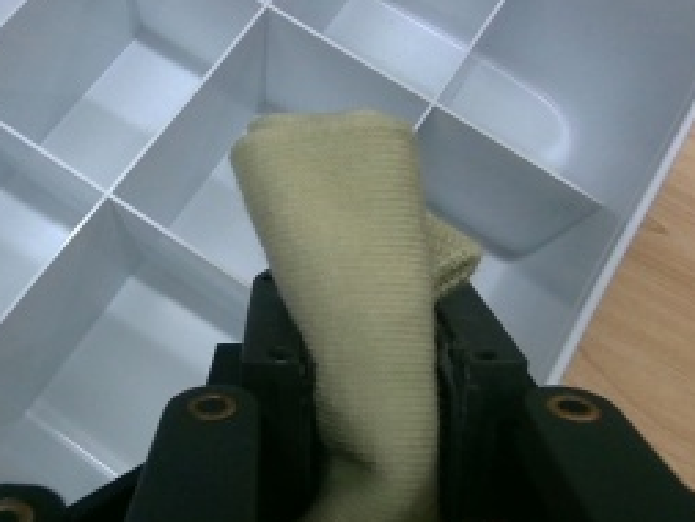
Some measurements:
The distance from the camera to pixel 575,317 comes out to 14.8 centimeters.
Pixel 289,64 lies at roughly 20.5 centimeters from the camera.
From the lens, pixel 223,245 is about 21.7 centimeters away.
The distance between the lens and pixel 490,495 is 7.7 centimeters.
In camera coordinates, pixel 358,193 has a depth of 7.8 centimeters.
The distance between the lens and pixel 350,520 is 7.5 centimeters.
